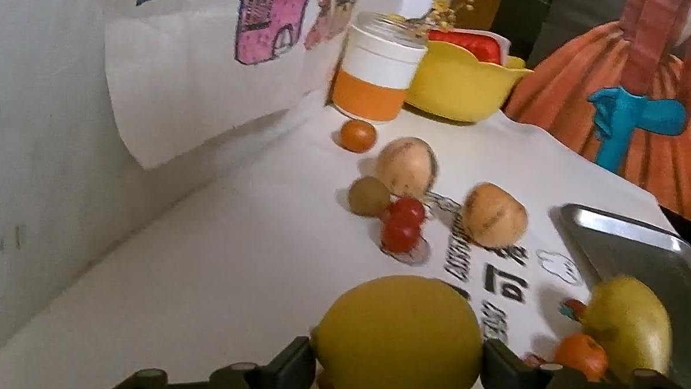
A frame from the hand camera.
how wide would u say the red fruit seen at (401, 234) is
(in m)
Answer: 0.024 m.
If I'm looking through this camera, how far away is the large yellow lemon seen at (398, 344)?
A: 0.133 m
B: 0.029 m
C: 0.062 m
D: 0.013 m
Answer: A: 0.133 m
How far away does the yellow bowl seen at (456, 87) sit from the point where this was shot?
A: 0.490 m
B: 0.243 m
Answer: A: 0.490 m
